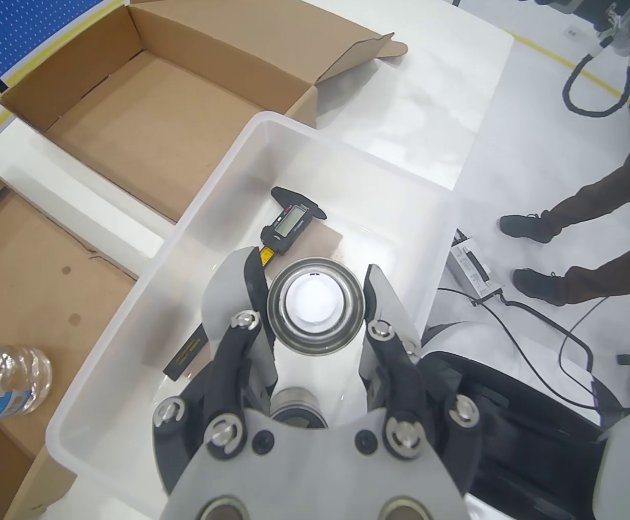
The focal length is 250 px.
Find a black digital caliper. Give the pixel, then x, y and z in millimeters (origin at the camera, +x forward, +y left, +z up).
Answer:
(293, 223), at (277, 24, 41)

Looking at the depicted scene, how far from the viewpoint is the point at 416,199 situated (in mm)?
223

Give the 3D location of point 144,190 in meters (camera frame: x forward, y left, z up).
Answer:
(0.293, 0.207, 0.084)

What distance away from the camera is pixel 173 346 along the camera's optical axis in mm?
240

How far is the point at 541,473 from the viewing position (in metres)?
0.511

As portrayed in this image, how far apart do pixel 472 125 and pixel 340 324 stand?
42.4cm

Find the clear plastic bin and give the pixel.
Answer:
(238, 156)

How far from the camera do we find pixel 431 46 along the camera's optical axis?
1.406 ft

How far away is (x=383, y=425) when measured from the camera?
62 millimetres

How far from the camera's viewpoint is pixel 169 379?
0.231 meters

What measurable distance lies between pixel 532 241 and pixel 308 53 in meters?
1.325

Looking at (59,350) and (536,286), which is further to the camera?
(536,286)

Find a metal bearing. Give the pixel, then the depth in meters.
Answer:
(314, 304), 0.106 meters

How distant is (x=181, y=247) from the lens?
0.635 ft

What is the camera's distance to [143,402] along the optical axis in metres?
0.221

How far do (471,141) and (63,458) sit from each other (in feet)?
1.775

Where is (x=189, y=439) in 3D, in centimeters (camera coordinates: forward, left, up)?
(6.5, 3.6, -5.1)

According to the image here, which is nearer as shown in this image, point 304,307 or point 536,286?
point 304,307

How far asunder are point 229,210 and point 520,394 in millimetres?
827

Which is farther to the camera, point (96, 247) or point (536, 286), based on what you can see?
point (536, 286)
